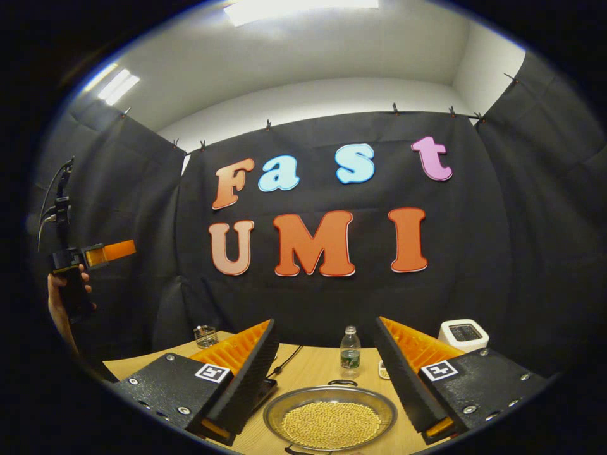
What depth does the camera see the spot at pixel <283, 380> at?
41.2 centimeters.
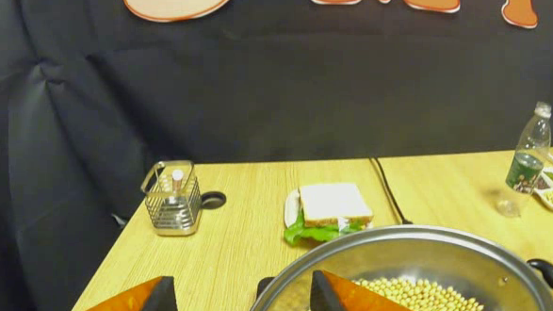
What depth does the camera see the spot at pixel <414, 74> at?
58.0 centimeters.
